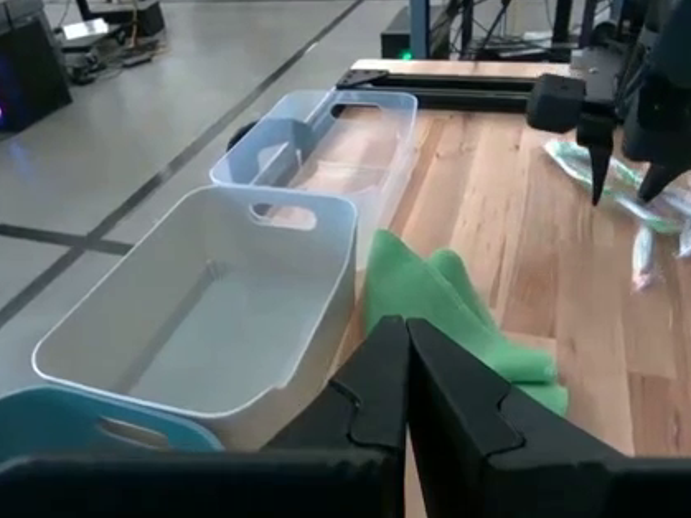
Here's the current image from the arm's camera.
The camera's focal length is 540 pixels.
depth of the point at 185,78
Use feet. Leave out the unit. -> 11.8
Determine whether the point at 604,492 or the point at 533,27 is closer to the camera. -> point at 604,492
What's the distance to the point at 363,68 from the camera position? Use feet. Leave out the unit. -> 2.7
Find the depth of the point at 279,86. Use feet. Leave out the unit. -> 10.9
